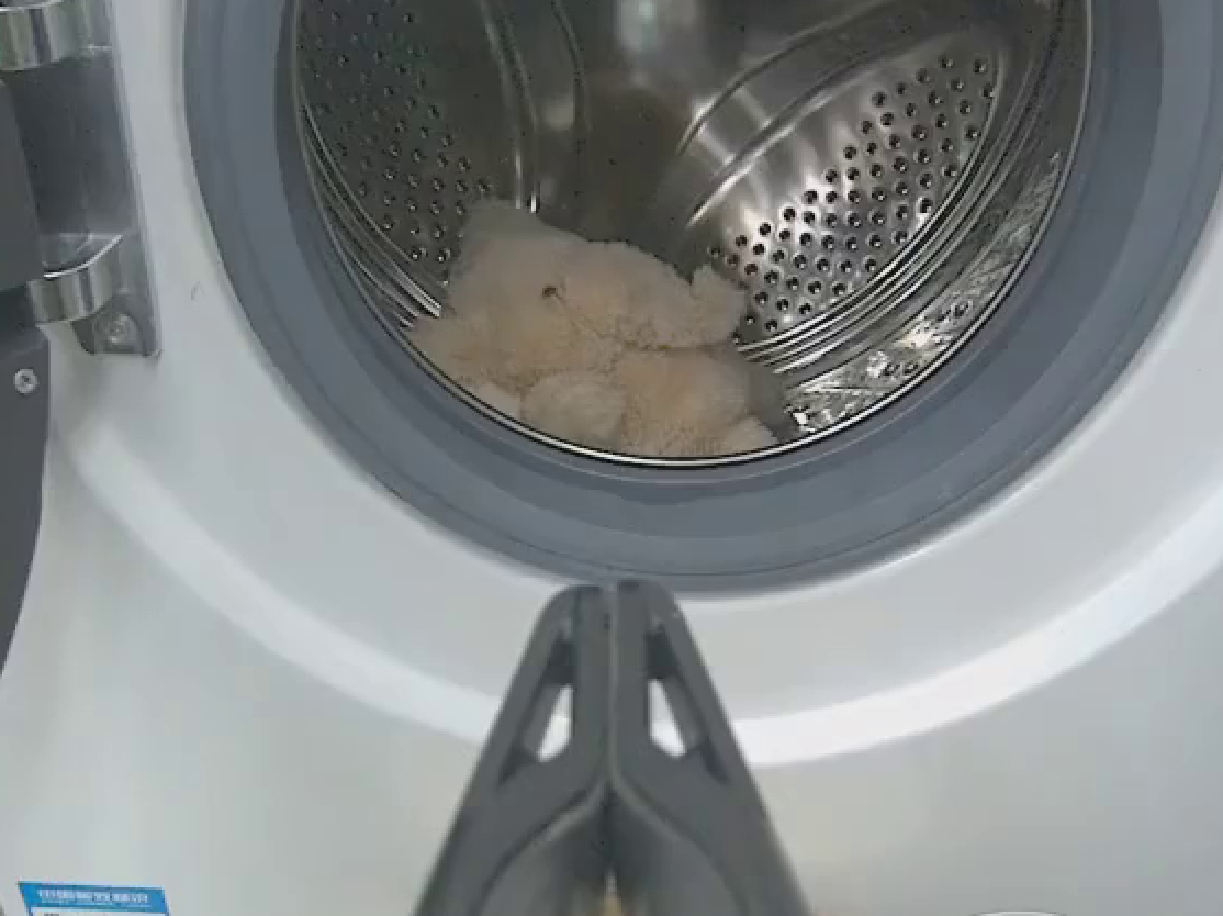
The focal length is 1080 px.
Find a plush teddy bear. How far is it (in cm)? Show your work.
Location: (582, 339)
Edge pixels: (447, 293), (756, 393)
Size in the image = √((756 − 447)² + (393 − 293)²) = 325 px
Physical size ≈ 18.3 cm
Distance from the camera = focal length × physical size ÷ size in the image = 1080 × 18.3 ÷ 325 = 60.8 cm
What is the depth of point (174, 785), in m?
0.469
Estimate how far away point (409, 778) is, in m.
0.471
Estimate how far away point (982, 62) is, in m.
0.663
